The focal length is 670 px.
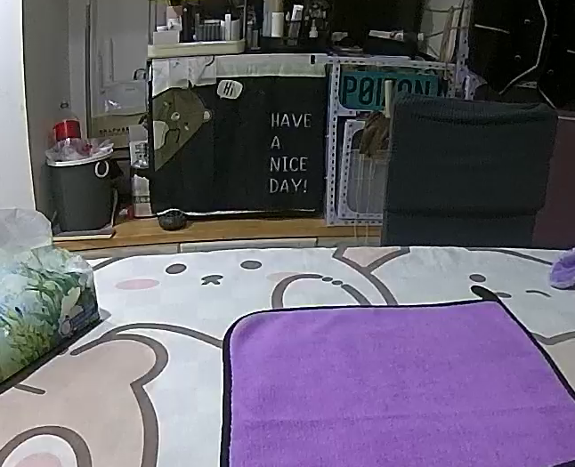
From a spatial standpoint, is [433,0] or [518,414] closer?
[518,414]

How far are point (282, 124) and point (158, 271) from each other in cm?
160.0

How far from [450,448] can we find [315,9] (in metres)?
2.01

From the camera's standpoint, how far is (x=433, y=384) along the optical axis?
533 mm

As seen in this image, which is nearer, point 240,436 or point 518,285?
point 240,436

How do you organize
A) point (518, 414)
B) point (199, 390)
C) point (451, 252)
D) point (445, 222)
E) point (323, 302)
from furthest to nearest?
1. point (445, 222)
2. point (451, 252)
3. point (323, 302)
4. point (199, 390)
5. point (518, 414)

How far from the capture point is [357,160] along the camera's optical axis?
2284mm

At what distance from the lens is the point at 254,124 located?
2.31 metres

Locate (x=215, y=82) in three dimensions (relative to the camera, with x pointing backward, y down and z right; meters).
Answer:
(-2.260, -0.529, -0.255)

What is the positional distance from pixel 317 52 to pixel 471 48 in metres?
0.51

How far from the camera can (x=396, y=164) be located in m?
1.41

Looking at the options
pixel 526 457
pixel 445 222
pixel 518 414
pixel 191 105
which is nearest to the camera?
pixel 526 457

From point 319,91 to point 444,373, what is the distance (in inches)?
71.78

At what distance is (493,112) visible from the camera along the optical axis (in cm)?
139.8

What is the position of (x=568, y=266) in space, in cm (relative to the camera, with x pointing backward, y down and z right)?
(-75.2, 2.9, 33.4)

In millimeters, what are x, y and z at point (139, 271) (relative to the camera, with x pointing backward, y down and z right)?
(-773, 39, -174)

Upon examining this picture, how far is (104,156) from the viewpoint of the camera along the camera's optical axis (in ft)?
7.69

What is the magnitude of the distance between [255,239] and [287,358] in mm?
1755

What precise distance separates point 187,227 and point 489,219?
120.7 centimetres

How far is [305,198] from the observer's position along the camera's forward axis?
7.862 feet

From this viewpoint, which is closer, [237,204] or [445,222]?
[445,222]

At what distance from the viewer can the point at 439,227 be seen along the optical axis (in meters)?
1.48

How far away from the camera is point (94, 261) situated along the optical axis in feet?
2.63
